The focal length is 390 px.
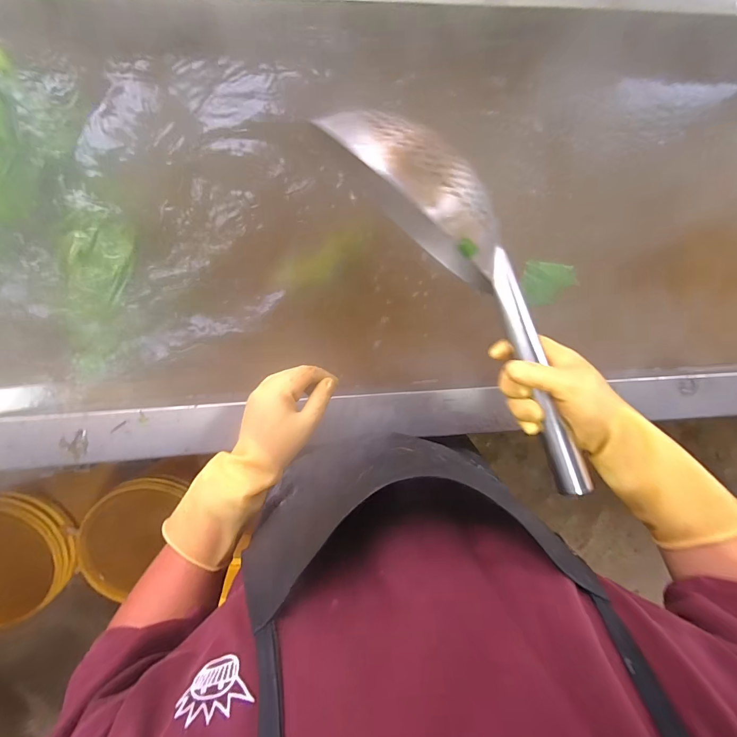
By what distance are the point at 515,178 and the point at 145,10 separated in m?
0.57

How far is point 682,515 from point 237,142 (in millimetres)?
680

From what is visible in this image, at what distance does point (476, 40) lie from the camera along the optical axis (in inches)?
21.67

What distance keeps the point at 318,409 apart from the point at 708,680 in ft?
1.11

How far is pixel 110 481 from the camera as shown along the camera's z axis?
92.2 cm

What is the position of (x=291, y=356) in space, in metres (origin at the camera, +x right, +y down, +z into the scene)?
(-0.122, -0.020, 0.615)

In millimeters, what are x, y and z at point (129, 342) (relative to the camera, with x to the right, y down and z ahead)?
(-348, -38, 568)

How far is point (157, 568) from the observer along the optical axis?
36.2 centimetres

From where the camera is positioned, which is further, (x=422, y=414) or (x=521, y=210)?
(x=521, y=210)

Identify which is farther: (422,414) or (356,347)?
(356,347)

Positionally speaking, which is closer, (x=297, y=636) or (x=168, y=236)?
(x=297, y=636)

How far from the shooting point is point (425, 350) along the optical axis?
62.6 centimetres

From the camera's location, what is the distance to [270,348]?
0.61 m

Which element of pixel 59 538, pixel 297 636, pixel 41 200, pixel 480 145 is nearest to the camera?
pixel 297 636

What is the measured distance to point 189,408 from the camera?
53.4 centimetres

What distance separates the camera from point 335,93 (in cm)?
57.1

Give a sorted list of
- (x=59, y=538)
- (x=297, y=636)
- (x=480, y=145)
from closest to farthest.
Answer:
(x=297, y=636) < (x=480, y=145) < (x=59, y=538)

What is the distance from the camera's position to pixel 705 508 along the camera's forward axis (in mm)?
326

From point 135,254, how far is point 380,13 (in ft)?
1.53

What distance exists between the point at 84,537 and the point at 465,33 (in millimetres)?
1138

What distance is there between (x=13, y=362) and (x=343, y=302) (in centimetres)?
45.4

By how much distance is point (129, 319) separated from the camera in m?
0.56

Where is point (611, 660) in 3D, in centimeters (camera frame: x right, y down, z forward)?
(12.9, 15.5, 20.7)
